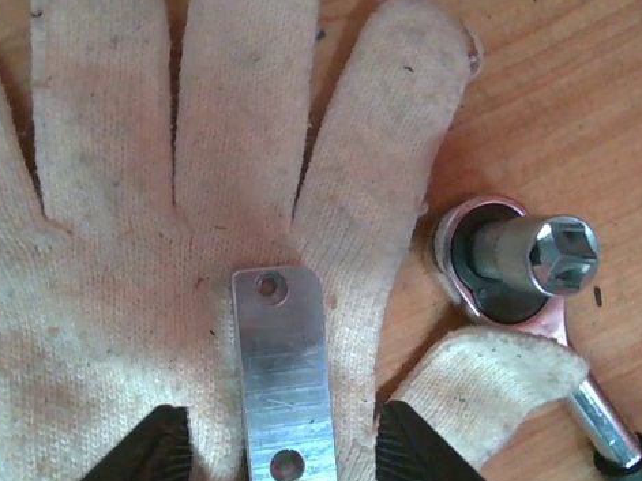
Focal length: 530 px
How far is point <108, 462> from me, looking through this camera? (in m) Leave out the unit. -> 0.068
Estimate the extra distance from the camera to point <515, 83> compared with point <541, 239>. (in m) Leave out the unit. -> 0.034
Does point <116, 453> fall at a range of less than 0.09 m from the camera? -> Yes
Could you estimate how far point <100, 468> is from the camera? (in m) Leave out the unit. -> 0.066
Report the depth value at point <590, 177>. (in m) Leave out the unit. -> 0.152
